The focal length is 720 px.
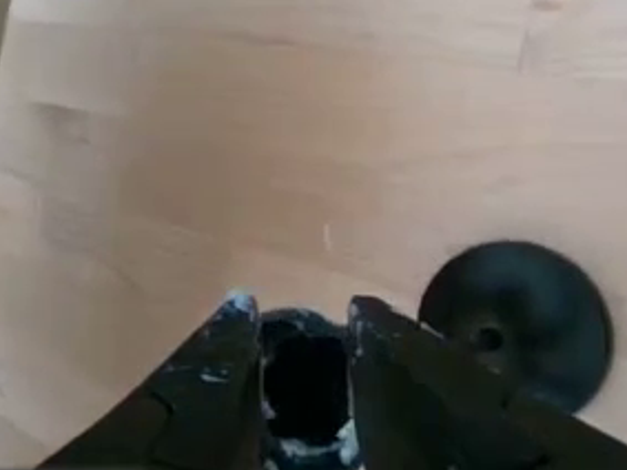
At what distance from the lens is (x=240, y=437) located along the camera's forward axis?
7.7cm

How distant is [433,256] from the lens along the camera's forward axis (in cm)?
29.3

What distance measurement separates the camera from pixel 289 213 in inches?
12.80

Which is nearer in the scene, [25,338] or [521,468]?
[521,468]

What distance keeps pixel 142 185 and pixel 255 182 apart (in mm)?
71

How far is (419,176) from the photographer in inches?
11.68

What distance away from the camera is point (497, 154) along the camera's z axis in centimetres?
28.2

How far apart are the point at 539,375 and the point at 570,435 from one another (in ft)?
0.687

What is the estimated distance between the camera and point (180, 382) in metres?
0.075

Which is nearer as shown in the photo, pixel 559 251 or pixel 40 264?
pixel 559 251

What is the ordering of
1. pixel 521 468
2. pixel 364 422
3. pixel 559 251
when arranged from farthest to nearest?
pixel 559 251 → pixel 364 422 → pixel 521 468

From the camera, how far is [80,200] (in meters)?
0.390

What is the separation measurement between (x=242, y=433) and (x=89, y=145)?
0.338 m

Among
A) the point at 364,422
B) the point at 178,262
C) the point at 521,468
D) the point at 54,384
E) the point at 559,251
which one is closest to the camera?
the point at 521,468

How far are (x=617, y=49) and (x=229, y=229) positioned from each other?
0.178 m

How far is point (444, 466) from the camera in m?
0.073

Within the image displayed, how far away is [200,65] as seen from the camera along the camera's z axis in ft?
1.155

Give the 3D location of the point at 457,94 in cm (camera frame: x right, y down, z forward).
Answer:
(5.6, -5.6, 29.0)

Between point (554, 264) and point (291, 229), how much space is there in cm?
11.2

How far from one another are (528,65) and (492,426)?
0.233 m

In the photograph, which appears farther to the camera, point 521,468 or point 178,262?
point 178,262

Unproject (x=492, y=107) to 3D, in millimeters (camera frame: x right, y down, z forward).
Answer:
(68, -49, 283)

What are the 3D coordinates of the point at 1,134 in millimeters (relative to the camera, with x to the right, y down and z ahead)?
(-196, -63, 426)
